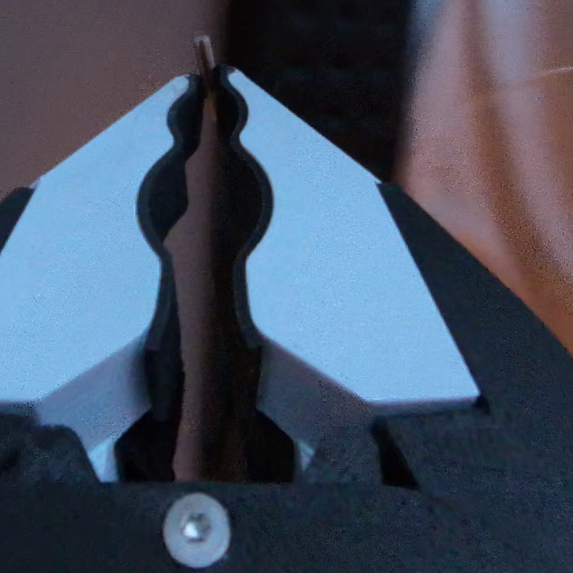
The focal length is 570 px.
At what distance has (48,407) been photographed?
0.07 meters

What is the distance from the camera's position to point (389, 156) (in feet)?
0.92

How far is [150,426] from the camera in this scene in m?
0.29

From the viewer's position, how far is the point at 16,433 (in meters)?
0.07

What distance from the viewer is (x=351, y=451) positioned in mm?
67

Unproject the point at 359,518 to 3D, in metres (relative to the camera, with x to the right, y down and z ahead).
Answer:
(0.006, 0.019, 0.060)

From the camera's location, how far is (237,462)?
0.991 ft

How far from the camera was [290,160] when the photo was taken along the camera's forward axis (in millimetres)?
100

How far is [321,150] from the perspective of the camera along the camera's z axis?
10.3 cm

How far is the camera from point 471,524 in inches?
2.39
